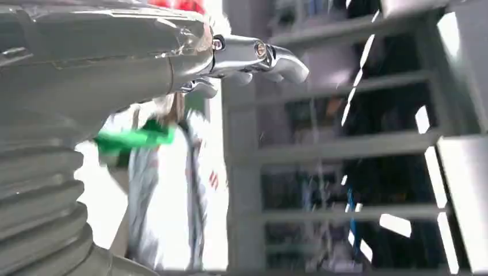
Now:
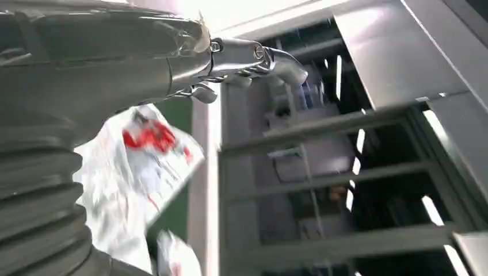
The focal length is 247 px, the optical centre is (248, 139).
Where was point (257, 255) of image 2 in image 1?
[258, 157]
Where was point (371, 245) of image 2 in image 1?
[361, 148]
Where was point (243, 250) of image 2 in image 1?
[245, 153]
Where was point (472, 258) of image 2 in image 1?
[446, 158]
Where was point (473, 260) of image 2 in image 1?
[447, 159]
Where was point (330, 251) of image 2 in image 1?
[324, 153]
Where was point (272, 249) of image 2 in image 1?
[271, 152]
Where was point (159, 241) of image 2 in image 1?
[187, 118]
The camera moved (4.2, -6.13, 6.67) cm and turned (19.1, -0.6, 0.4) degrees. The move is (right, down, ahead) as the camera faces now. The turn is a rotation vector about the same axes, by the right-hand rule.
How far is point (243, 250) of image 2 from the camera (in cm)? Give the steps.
Match in image 1: (245, 153)
Lens distortion: small
Without the rotation = (245, 153) rotated by (-19.1, 0.6, -0.4) degrees = (248, 241)
Shift in y = 241 - 250 = -9 px, too small to triangulate
Estimated depth ≈ 212.0 cm
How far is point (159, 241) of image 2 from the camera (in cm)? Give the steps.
Match in image 1: (187, 118)
Lens distortion: small
Without the rotation = (187, 118) rotated by (-19.1, 0.6, -0.4) degrees = (188, 202)
Shift in y = 202 - 241 = -39 px
Pixels from centre = 202 - 139 = 63 px
Depth = (focal length × move down - pixels from centre × move ahead) / shift = (247 × (-6.13) - 63 × 6.67) / (-39) = (-1514.11 - 420.21) / (-39) = -1934.32 / (-39) = 49.6 cm
